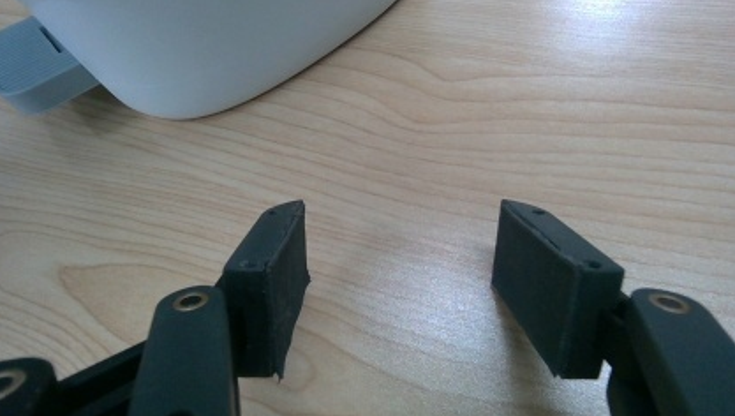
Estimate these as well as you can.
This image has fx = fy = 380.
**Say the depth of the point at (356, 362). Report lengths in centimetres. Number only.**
10.2

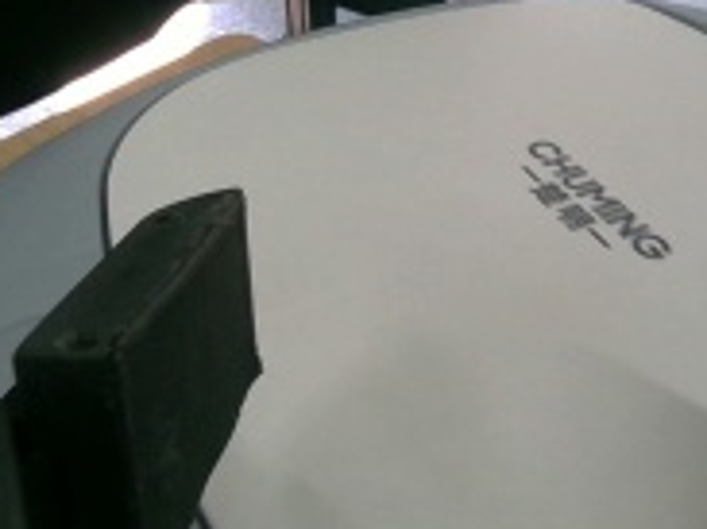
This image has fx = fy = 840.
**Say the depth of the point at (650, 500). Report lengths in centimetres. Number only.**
11.1

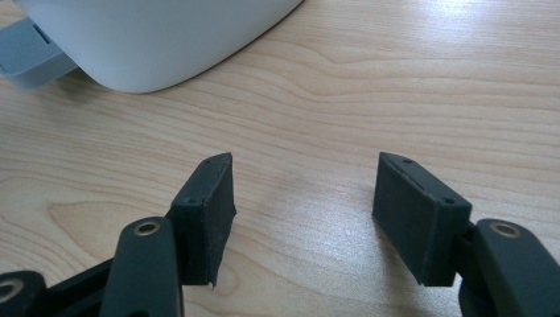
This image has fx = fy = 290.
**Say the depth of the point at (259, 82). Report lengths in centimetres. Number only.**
15.6

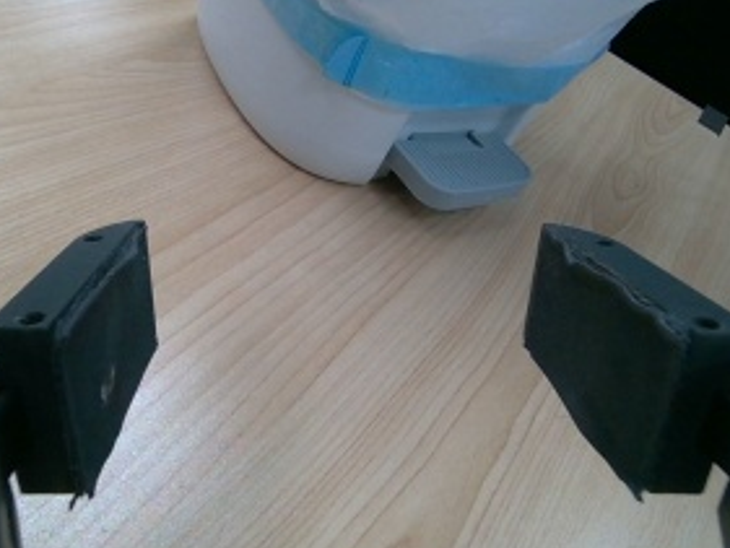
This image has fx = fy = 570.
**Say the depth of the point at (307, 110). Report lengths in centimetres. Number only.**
24.4

